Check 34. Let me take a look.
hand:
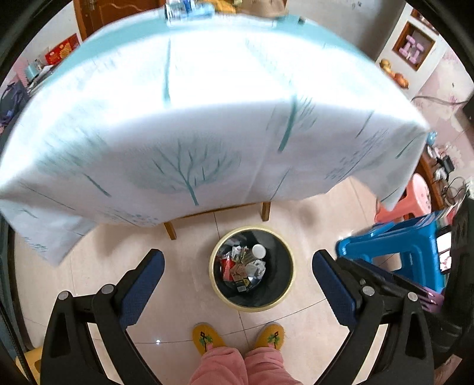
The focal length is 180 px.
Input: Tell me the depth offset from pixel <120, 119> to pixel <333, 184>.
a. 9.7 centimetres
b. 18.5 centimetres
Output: b. 18.5 centimetres
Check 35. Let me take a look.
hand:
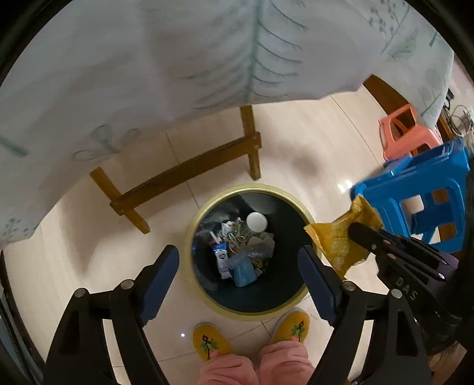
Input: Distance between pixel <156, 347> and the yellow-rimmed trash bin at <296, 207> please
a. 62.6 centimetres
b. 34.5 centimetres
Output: a. 62.6 centimetres
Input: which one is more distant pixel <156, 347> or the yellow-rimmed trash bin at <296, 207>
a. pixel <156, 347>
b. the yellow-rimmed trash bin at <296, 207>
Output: a. pixel <156, 347>
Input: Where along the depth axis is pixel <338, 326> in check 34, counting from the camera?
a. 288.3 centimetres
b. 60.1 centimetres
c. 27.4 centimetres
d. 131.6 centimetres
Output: b. 60.1 centimetres
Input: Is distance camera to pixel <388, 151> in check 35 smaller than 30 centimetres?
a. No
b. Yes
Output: a. No
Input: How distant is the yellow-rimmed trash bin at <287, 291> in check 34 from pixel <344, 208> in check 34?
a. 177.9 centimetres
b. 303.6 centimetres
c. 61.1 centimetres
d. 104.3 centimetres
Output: c. 61.1 centimetres
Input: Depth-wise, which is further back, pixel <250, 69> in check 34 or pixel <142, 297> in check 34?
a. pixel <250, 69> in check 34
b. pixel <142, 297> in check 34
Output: a. pixel <250, 69> in check 34
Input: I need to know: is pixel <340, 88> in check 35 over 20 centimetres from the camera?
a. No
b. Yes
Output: a. No
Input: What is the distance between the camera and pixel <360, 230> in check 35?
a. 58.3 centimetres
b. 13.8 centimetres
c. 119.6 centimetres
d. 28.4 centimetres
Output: b. 13.8 centimetres
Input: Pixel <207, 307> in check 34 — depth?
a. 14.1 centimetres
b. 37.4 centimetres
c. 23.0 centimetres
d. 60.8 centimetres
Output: d. 60.8 centimetres
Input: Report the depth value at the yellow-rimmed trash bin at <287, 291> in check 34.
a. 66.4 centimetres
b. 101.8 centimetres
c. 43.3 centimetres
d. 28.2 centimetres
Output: c. 43.3 centimetres
